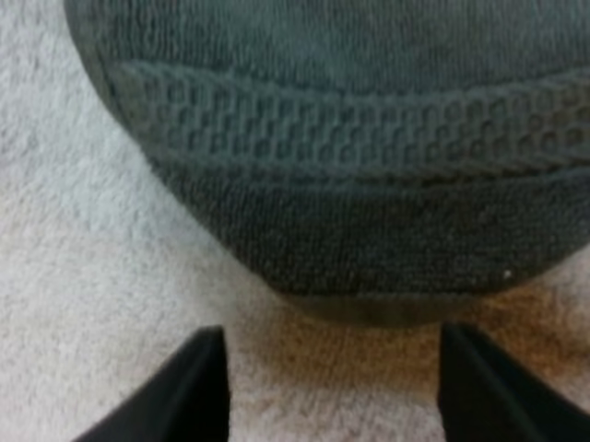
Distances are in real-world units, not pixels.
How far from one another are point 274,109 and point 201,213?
34 mm

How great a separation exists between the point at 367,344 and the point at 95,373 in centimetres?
9.2

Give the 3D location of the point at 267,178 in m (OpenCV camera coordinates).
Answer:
(-0.009, -0.014, 0.150)

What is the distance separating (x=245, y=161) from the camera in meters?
0.148

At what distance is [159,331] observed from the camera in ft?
0.616

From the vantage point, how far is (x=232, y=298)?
0.184m

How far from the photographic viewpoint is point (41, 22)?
19.0 cm

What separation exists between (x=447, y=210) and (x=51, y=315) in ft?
0.443

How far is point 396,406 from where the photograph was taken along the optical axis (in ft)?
0.579

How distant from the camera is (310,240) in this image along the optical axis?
0.156m

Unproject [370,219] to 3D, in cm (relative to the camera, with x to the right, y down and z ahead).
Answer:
(1.9, -0.3, 15.5)

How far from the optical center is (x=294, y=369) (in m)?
0.182

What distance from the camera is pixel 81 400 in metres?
0.191

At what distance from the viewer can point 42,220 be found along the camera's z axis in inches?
7.56

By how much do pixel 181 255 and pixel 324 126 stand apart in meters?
0.068

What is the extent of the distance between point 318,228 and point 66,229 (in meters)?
0.091

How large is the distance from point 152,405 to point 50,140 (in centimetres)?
14.0

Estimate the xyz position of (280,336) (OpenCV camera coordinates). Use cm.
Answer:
(-0.7, 3.5, 18.2)
